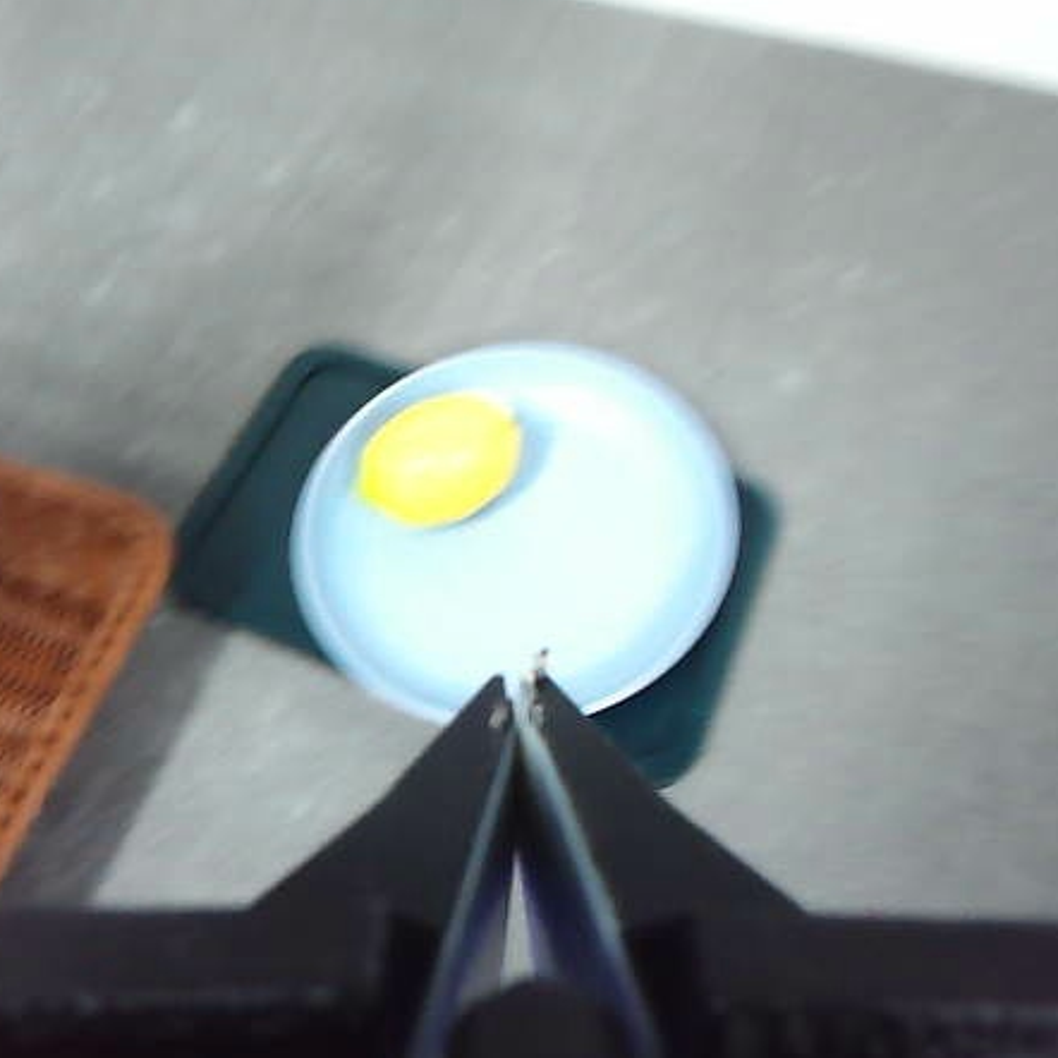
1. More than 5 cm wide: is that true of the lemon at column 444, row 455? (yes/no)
Yes
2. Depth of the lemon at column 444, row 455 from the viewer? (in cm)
47.9 cm
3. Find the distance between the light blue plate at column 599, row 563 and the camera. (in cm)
50.4 cm
